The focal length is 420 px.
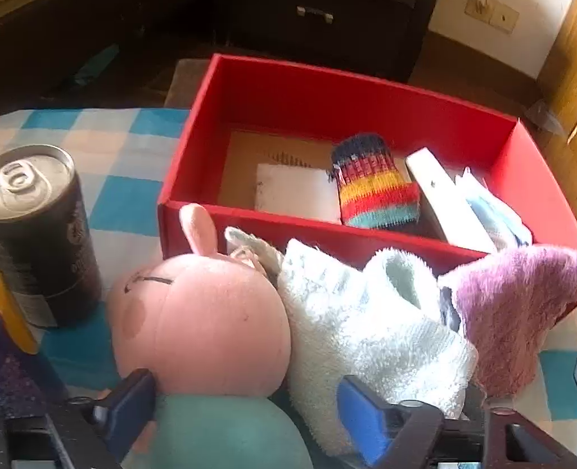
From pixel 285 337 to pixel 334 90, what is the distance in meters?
0.239

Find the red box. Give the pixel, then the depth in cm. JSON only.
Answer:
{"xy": [340, 97], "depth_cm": 34.0}

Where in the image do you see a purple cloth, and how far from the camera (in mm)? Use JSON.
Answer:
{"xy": [515, 300], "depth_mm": 191}

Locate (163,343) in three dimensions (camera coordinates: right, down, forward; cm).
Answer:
(-4.5, 3.9, 14.3)

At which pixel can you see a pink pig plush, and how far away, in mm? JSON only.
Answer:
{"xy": [203, 325], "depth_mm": 146}

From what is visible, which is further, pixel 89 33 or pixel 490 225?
pixel 89 33

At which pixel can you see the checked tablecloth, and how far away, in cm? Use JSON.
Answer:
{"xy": [115, 142], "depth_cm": 32.7}

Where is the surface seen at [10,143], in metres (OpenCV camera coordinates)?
(-0.240, -0.088, 0.307)

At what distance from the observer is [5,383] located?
11.0 centimetres

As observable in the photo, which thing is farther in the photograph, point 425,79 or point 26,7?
point 425,79

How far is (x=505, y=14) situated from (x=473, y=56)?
19.4 cm

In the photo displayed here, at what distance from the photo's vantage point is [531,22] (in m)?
1.061

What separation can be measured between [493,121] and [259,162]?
21.8 cm

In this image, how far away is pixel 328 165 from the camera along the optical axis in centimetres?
34.4

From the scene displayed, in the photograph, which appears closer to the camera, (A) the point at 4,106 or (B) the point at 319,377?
(B) the point at 319,377

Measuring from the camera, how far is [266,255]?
0.187 metres

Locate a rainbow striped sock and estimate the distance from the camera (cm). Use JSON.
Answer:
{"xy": [372, 184], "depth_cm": 26.7}

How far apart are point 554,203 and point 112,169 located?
34.5 cm

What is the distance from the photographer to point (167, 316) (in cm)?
14.7

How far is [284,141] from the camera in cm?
35.6

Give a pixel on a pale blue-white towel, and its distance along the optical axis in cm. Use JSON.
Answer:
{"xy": [368, 333], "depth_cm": 16.6}

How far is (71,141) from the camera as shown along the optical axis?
319 millimetres

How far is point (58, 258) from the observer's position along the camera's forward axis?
0.174 meters
